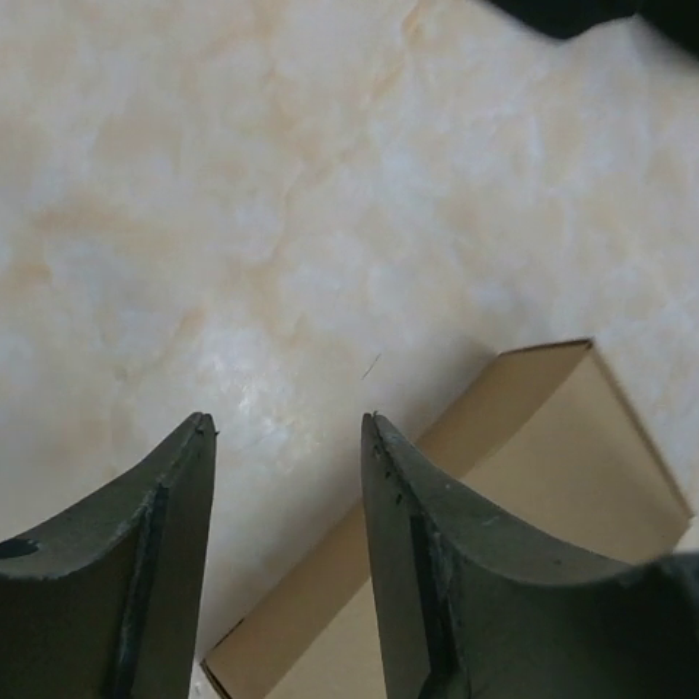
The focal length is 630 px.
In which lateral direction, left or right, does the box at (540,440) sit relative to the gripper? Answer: Should be right.
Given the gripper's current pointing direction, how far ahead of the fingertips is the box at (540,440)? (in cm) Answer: About 3.8 cm, forward only.
